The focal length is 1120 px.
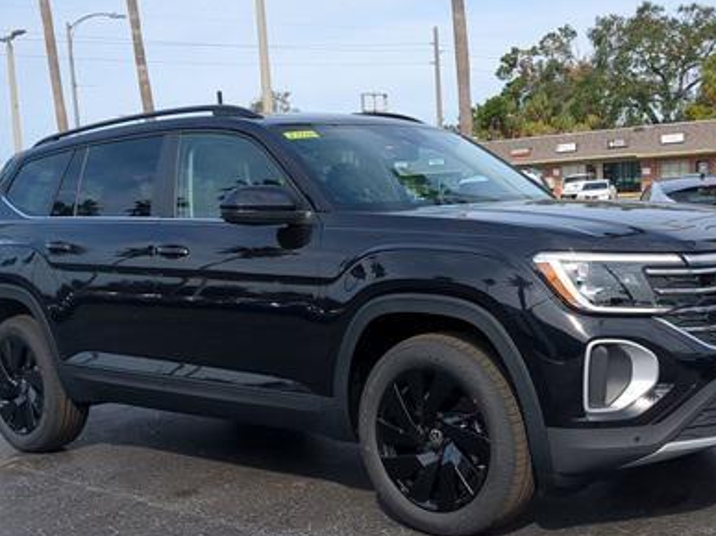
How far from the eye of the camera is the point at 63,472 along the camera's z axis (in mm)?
6373

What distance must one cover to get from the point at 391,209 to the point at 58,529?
7.16ft

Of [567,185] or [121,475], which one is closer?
[121,475]

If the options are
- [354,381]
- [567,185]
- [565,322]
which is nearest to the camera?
[565,322]

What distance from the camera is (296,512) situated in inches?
206

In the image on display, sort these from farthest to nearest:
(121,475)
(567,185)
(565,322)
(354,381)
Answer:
1. (567,185)
2. (121,475)
3. (354,381)
4. (565,322)

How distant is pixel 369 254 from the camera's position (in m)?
4.75

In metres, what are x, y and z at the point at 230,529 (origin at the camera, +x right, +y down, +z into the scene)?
(-0.58, 1.19, 5.06)

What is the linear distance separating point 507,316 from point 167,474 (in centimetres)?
266

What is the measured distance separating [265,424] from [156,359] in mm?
806

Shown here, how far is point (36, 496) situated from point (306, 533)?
1.77m

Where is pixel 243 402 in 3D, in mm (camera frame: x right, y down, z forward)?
(-547, 641, 5334)

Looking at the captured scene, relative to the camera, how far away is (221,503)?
5.49 m

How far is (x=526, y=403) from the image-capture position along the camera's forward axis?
168 inches

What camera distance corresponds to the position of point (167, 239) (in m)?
5.67

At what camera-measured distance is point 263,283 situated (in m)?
5.17

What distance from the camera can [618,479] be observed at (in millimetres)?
5324

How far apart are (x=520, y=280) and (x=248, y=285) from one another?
4.89 ft

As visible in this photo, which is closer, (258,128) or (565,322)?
(565,322)

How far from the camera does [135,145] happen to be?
6210 millimetres

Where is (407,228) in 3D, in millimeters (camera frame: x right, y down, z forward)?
(209, -166, 4693)

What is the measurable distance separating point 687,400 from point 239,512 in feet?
7.36
